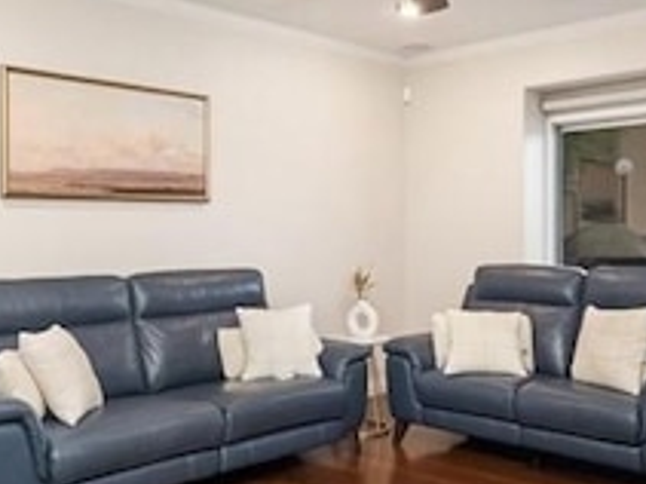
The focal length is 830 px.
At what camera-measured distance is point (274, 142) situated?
534cm

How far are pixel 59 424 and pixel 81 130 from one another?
1633 millimetres

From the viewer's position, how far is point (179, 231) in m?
4.82

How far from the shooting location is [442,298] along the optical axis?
6085 millimetres

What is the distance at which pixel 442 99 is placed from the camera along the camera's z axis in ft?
20.0

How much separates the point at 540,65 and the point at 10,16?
331cm

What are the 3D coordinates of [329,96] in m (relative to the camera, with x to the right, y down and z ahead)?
(0.05, -1.01, 5.71)

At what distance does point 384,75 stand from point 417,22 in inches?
33.4

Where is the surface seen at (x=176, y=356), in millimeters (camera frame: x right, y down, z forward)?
(-746, 583, 4249)

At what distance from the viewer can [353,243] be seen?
231 inches

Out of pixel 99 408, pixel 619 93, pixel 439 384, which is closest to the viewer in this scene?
pixel 99 408

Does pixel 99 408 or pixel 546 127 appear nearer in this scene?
pixel 99 408

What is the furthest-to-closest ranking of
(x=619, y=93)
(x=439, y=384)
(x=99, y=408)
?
(x=619, y=93) > (x=439, y=384) > (x=99, y=408)

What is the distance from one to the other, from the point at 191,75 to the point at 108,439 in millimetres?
2339

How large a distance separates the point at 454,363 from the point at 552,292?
2.30 ft

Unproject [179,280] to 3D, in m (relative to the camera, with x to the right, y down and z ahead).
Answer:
(-0.77, 0.20, 4.45)

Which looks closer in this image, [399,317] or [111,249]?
[111,249]

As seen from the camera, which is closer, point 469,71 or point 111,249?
point 111,249

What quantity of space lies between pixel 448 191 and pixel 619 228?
1214 millimetres

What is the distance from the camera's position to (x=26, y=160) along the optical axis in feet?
13.5

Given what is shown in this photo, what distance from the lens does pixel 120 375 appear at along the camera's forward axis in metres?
4.04

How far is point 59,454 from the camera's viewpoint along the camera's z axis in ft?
10.4

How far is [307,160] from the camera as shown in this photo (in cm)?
556
